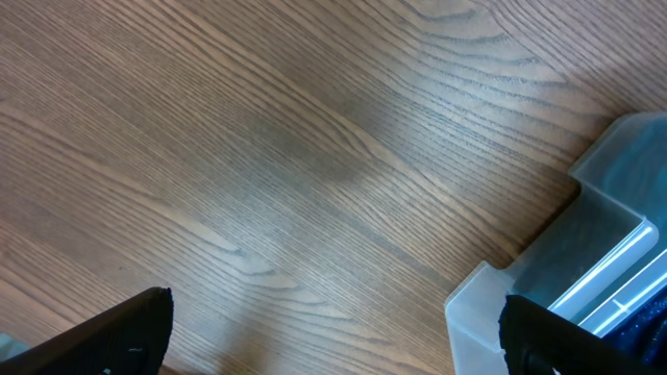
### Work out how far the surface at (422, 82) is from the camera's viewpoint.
0.272 meters

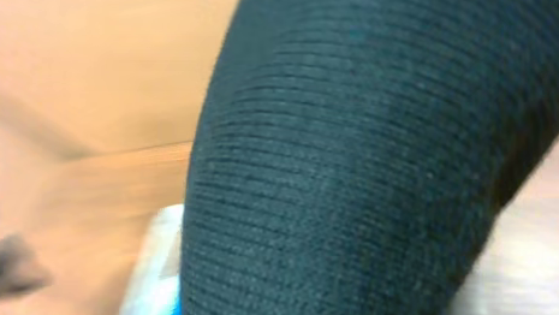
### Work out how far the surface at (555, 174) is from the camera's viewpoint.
0.471 meters

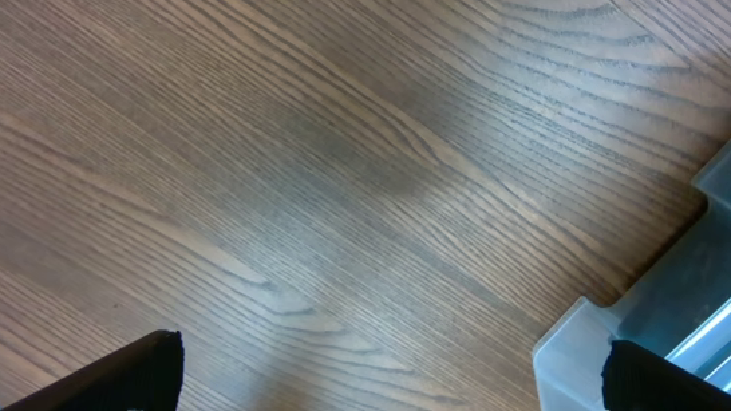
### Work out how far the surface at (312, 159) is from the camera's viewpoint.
0.304 meters

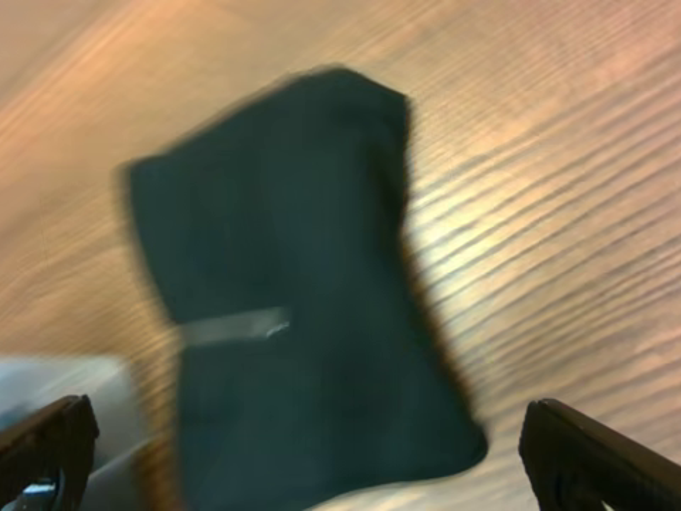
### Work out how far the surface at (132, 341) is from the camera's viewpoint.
0.313 meters

